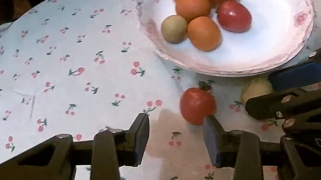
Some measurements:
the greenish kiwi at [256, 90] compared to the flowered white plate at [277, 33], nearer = The greenish kiwi
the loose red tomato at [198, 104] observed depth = 0.18m
